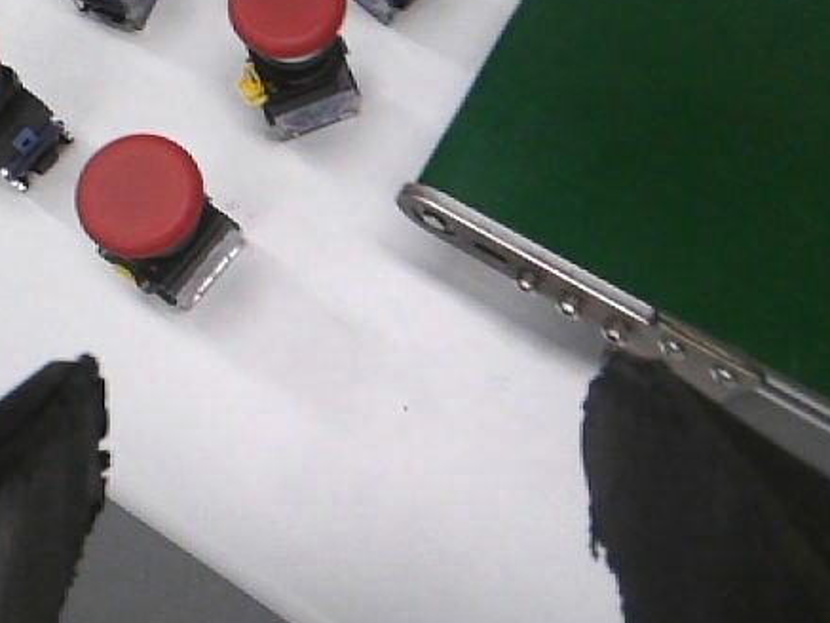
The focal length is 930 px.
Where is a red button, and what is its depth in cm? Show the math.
Pixel: (143, 185)
Edge pixels: (76, 196), (204, 196)
Apparent span = 204 − 76 = 128 px
Real span ≈ 3.8 cm
Depth = focal length × real span ÷ apparent span = 930 × 3.8 ÷ 128 = 27.6 cm
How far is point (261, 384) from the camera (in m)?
0.333
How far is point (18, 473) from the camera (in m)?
0.093
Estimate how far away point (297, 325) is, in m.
0.340
